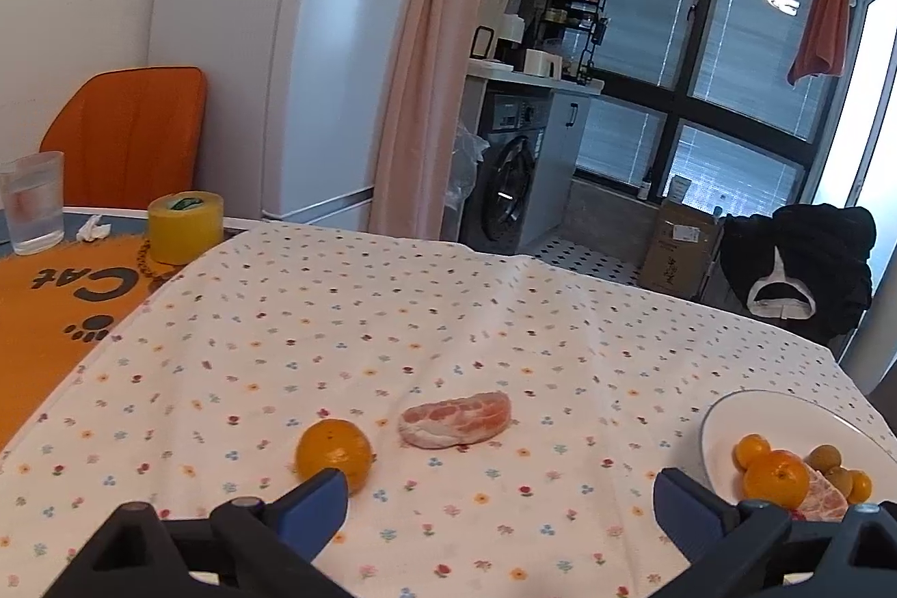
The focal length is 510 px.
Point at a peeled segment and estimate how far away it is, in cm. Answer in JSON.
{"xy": [455, 422], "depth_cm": 28.4}
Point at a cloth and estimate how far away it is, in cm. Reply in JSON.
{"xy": [372, 335], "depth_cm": 37.0}
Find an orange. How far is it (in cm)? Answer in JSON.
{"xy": [334, 454], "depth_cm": 23.0}
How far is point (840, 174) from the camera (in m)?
1.819
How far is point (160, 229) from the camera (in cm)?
38.7
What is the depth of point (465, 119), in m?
1.506
